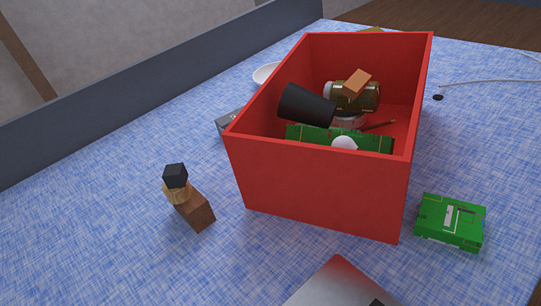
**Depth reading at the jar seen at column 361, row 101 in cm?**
64.0 centimetres

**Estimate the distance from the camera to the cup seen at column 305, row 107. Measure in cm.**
54.3 centimetres

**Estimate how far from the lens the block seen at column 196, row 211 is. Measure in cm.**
53.8 centimetres

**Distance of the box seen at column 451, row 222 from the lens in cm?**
46.6 centimetres

